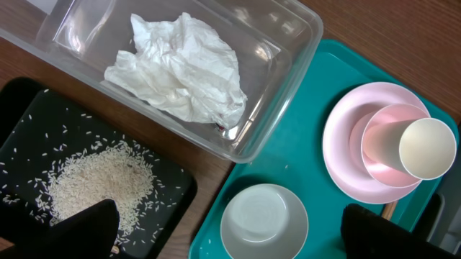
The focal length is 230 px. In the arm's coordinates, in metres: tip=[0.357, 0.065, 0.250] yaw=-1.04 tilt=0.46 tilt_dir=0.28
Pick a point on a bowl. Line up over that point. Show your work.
Bowl: at (264, 221)
Spot straight below the gripper: (209, 150)
Gap right in the image ≈ 0.086 m
Gap up in the image ≈ -0.111 m
Image right, in the arm's axes = (cos(yaw), sin(yaw)) = (cos(-1.04), sin(-1.04)) = (0.506, -0.862)
Image up, in the arm's axes = (-sin(yaw), cos(yaw)) = (0.862, 0.506)
Move = gap right × image right + gap up × image up = 0.086 × (0.506, -0.862) + (-0.111) × (0.862, 0.506) = (-0.052, -0.130) m
Target = tip + move = (0.357, 0.065) + (-0.052, -0.130) = (0.305, -0.065) m
Length of the move = √((-0.052)² + (-0.130)²) = 0.140 m
Lined up already (within 0.02 m)? 0.140 ≥ 0.02, so no
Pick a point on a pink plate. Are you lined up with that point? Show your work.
Pink plate: at (373, 96)
Spot straight below the gripper: (209, 150)
Gap right in the image ≈ 0.257 m
Gap up in the image ≈ 0.087 m
Image right, in the arm's axes = (cos(yaw), sin(yaw)) = (cos(-1.04), sin(-1.04)) = (0.506, -0.862)
Image up, in the arm's axes = (-sin(yaw), cos(yaw)) = (0.862, 0.506)
Move = gap right × image right + gap up × image up = 0.257 × (0.506, -0.862) + 0.087 × (0.862, 0.506) = (0.205, -0.178) m
Target = tip + move = (0.357, 0.065) + (0.205, -0.178) = (0.562, -0.113) m
Length of the move = √(0.205² + (-0.178)²) = 0.271 m
Lined up (within 0.02 m)? 0.271 ≥ 0.02, so no
